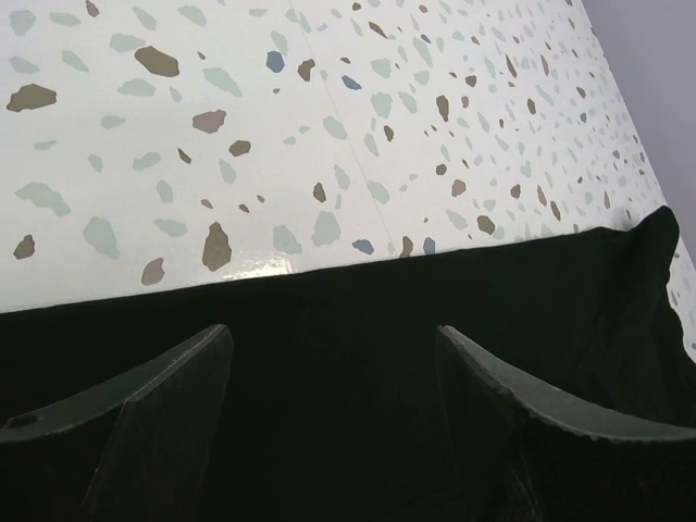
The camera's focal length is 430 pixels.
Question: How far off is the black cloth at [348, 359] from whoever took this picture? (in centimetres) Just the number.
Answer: 23.6

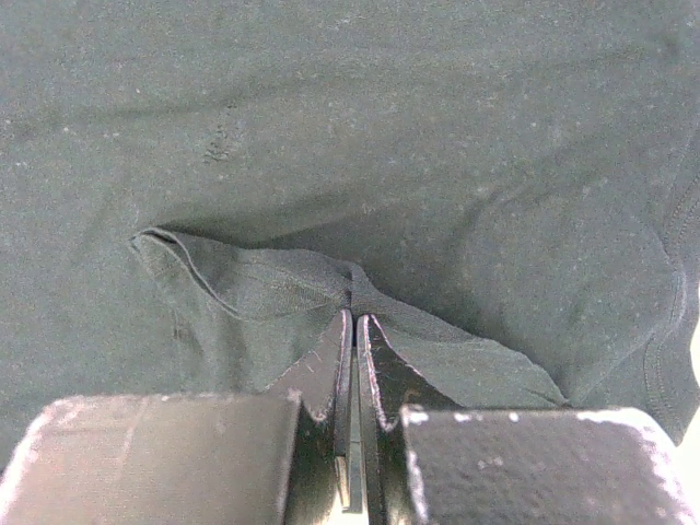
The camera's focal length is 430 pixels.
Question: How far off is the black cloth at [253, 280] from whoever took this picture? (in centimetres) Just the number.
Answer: 23.8

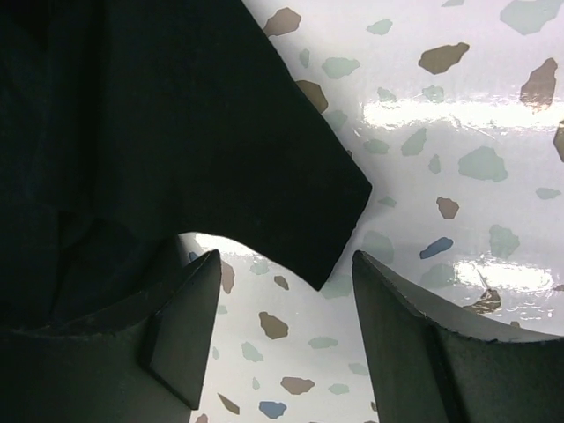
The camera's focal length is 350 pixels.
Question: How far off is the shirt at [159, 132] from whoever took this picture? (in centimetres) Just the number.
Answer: 17.7

